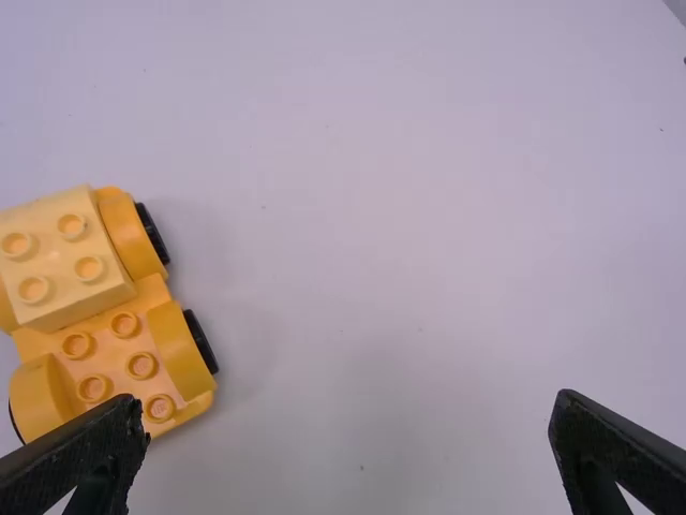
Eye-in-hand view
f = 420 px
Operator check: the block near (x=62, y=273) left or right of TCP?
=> Left, I think.
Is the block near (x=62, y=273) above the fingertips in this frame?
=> Yes.
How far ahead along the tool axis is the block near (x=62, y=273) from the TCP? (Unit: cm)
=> Around 4.7 centimetres forward.
